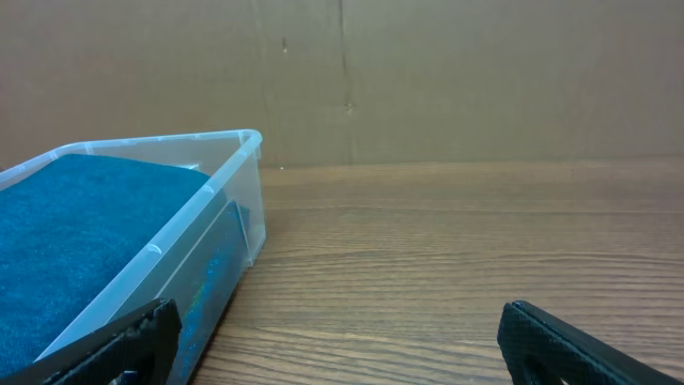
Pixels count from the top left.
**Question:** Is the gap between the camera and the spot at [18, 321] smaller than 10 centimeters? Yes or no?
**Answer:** No.

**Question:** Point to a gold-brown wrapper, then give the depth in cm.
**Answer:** I can't tell, because I don't see any gold-brown wrapper.

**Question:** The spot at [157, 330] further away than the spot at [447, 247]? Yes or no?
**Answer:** No.

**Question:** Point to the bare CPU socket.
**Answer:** This image doesn't seem to have a bare CPU socket in it.

